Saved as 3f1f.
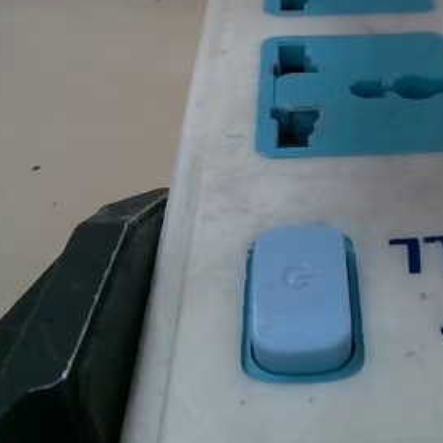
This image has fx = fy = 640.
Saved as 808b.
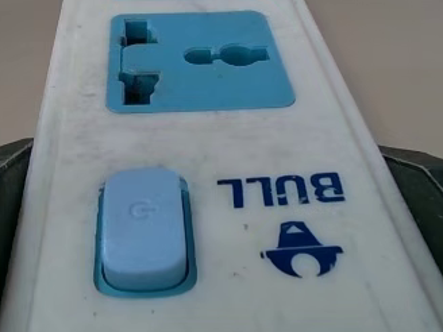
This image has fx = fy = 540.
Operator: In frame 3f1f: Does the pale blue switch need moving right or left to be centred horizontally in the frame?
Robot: Left.
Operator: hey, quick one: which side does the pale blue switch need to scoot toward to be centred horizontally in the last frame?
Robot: Right.
